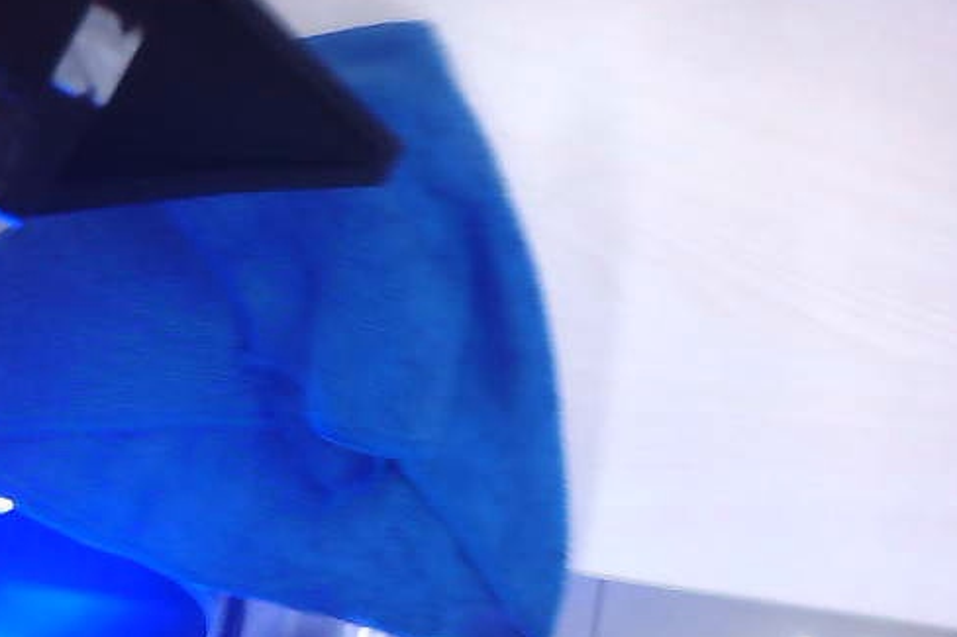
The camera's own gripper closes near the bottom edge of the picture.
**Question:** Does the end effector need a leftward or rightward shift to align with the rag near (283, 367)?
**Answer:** left

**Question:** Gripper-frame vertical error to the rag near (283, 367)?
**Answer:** 3.4 inches down.

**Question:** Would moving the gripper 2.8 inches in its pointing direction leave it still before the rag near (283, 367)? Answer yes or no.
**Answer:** Yes.

